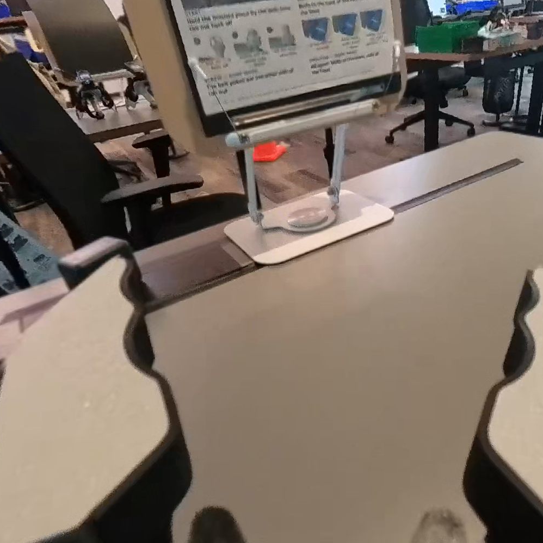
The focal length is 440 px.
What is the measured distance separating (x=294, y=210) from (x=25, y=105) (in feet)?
3.024

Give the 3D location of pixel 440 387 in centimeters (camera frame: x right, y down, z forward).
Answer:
(14.4, 9.7, 34.4)

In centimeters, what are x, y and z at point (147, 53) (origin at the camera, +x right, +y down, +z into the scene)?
(-11.9, -22.3, 48.2)

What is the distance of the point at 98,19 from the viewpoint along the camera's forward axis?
79.51 inches

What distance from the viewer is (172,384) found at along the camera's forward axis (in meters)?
0.417

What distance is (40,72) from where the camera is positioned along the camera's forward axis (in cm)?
309.3

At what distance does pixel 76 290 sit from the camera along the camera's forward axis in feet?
0.364

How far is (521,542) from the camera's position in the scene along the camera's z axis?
0.197 feet

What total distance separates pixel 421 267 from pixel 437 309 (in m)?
0.087

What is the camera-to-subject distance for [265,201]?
2824 mm

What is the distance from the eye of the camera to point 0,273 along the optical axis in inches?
68.69

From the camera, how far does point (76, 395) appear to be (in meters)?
0.082

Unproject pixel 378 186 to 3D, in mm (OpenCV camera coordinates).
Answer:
(196, -147, 748)

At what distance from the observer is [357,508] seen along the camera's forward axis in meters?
0.275
